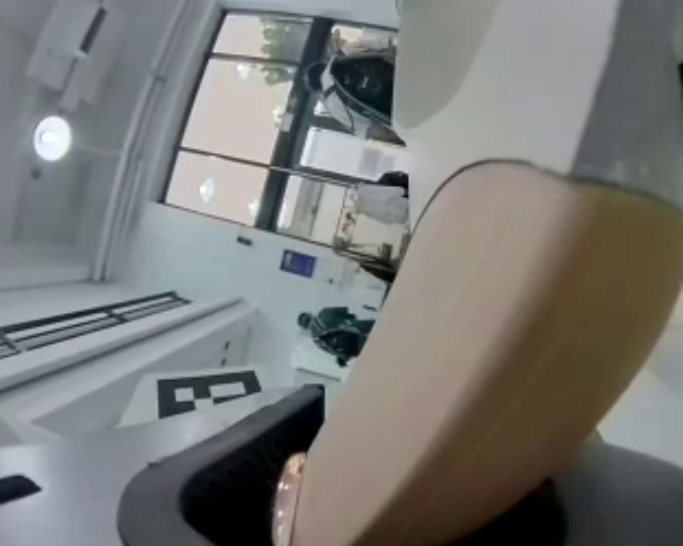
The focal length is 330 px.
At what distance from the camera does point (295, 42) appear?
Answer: 4.32 meters.
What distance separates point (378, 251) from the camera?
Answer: 4.23 meters.
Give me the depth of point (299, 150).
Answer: 4.45 meters.
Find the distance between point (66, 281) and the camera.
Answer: 3.65 meters.
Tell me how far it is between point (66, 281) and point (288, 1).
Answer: 5.12 meters.
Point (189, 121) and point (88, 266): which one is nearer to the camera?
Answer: Point (88, 266).
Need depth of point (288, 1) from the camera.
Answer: 4.00 meters.
